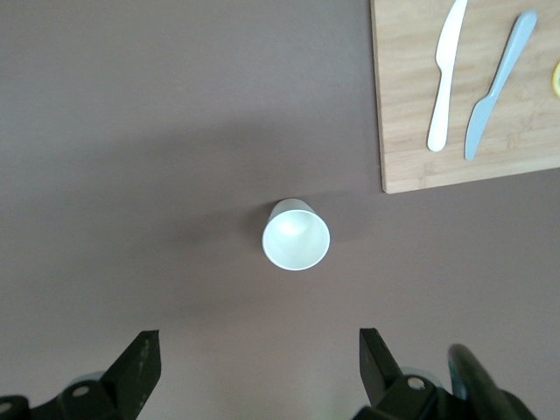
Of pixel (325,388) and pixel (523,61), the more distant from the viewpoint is pixel (325,388).
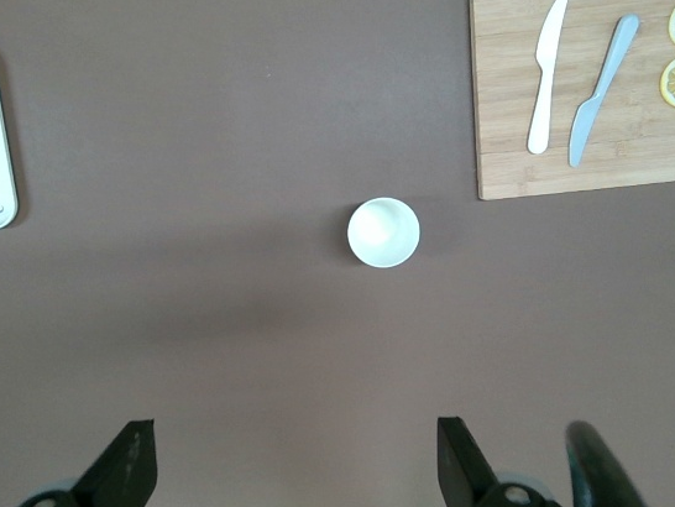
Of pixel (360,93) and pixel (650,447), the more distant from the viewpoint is pixel (650,447).
